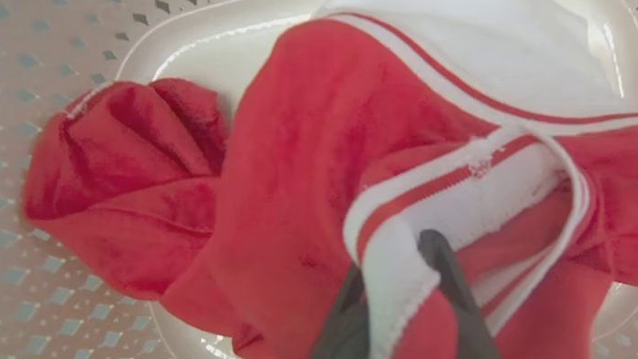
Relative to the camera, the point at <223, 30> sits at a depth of 23.4 centimeters.
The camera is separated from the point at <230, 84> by 23.7 centimeters.
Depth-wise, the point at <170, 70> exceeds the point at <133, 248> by 4.2 centimeters.
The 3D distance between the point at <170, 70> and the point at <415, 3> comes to 12.2 centimeters.
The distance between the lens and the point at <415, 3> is 19.1 centimeters.
